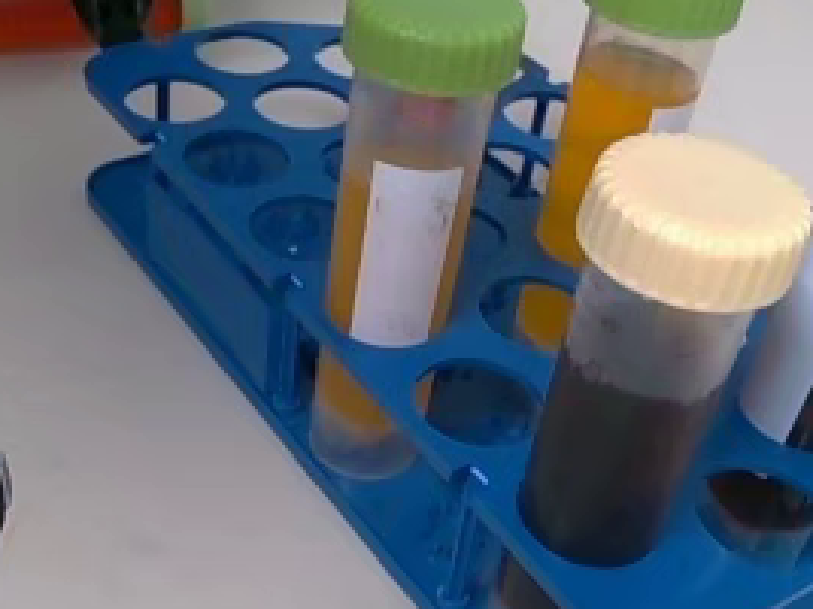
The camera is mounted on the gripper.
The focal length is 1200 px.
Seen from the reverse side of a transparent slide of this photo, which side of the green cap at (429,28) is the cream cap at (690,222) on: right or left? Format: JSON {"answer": "left"}
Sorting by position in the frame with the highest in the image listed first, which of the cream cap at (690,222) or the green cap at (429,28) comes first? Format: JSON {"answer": "the green cap"}
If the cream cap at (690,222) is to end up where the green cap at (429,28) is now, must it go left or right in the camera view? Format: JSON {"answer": "left"}
